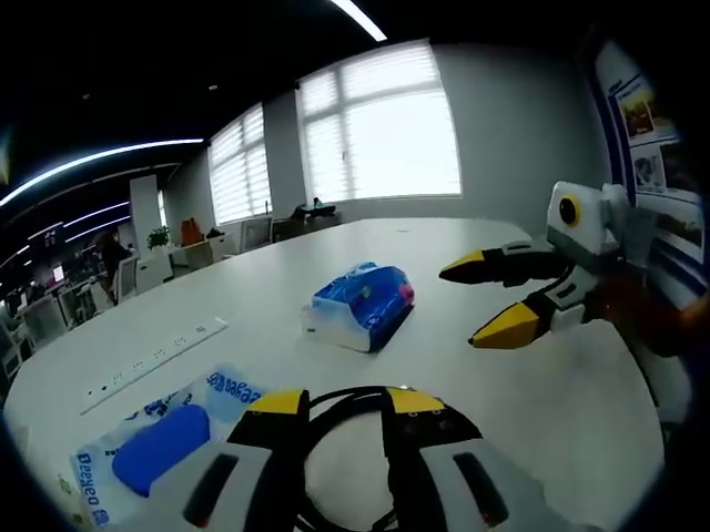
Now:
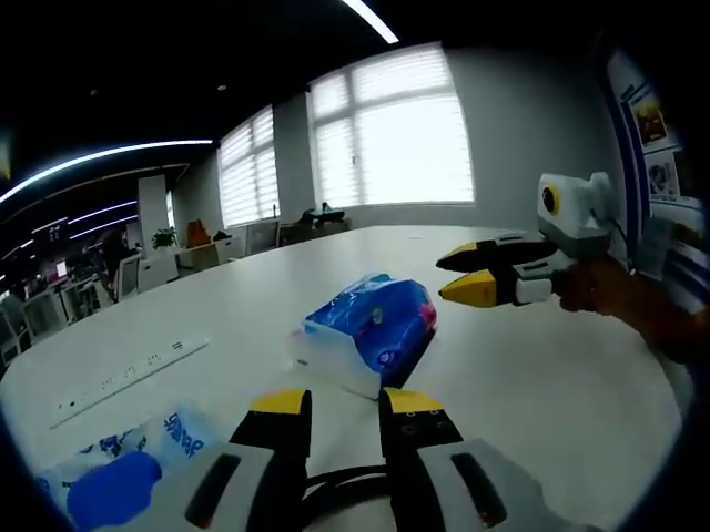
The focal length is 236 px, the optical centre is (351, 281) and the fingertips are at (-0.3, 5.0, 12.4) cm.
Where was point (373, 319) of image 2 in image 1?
[363, 294]
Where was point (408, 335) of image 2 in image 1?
[391, 306]
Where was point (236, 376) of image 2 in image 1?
[259, 345]
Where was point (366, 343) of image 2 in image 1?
[358, 310]
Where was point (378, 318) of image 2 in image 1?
[367, 293]
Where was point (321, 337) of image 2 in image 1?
[325, 309]
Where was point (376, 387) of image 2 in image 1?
[366, 343]
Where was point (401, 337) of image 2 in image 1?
[385, 307]
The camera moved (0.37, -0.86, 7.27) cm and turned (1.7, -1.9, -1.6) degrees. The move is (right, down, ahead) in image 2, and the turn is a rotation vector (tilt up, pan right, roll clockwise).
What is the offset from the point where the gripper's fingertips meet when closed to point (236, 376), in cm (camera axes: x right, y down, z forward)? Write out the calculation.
In image 1: (259, 345)
Lens distortion: too large to triangulate
Depth ~ 20.2 cm
Right of the camera ~ -11.5 cm
Down from the camera ~ 9.5 cm
Offset = (right, down, depth) - fingertips = (-11.5, 9.5, 20.2) - (-0.3, 5.0, 12.4) = (-11.2, 4.5, 7.8) cm
Between the fingers? no
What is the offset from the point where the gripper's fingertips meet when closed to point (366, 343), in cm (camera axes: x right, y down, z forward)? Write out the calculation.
In image 1: (358, 310)
Lens distortion: small
Without the rotation = (358, 310) rotated by (-1.7, 1.9, 1.6) degrees = (365, 317)
Disparity in y = 317 - 343 = -26 px
Pixels from centre = 317 - 281 = 36 px
Depth = (focal length * move down - pixels from centre * move ahead) / disparity = (236 * (-0.86) - 36 * 7.27) / (-26) = (-202.96 - 261.72) / (-26) = -464.68 / (-26) = 17.9 cm
Right of the camera ~ 1.1 cm
Down from the camera ~ 4.9 cm
Offset = (right, down, depth) - fingertips = (1.1, 4.9, 17.9) - (-0.3, 5.0, 12.4) = (1.4, -0.1, 5.5) cm
Between the fingers? no
